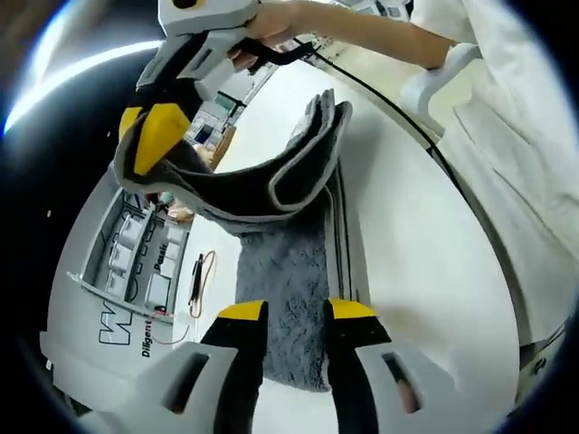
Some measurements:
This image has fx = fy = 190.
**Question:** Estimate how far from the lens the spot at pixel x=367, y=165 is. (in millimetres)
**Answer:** roughly 212 millimetres

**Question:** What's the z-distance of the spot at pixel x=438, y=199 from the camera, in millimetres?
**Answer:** roughly 125 millimetres

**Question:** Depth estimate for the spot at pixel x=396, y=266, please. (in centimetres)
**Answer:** roughly 13.9 centimetres

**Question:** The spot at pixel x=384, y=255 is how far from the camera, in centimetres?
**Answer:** roughly 15.3 centimetres

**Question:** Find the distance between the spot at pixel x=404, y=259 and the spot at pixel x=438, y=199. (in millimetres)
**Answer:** roughly 58 millimetres

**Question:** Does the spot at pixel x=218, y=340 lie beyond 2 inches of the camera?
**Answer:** yep

